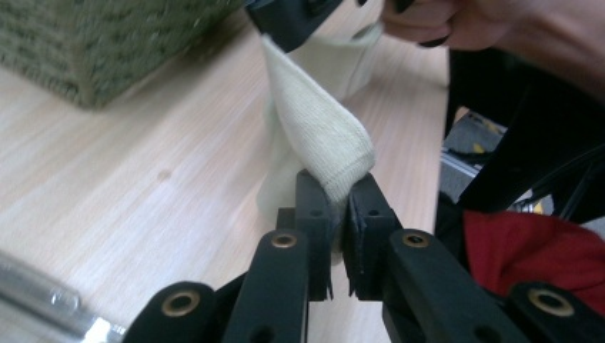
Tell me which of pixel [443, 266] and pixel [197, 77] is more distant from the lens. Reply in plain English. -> For pixel [443, 266] versus pixel [197, 77], the deeper object is pixel [197, 77].
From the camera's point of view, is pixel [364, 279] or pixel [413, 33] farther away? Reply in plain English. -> Of pixel [413, 33] and pixel [364, 279], the more distant from the viewpoint is pixel [413, 33].
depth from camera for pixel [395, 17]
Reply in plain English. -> The depth of pixel [395, 17] is 182 millimetres.
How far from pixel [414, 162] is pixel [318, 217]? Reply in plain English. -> From pixel [318, 217] to pixel [414, 162] it is 168 millimetres.
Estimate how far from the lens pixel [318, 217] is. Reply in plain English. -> From where the picture was taken, pixel [318, 217] is about 77 millimetres away.
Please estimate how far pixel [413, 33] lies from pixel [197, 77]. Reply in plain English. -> Pixel [413, 33] and pixel [197, 77] are 140 millimetres apart.
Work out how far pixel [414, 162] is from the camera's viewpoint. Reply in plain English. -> Pixel [414, 162] lies at roughly 225 millimetres from the camera.
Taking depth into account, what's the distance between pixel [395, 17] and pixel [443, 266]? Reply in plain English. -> Taking depth into account, pixel [395, 17] and pixel [443, 266] are 166 millimetres apart.
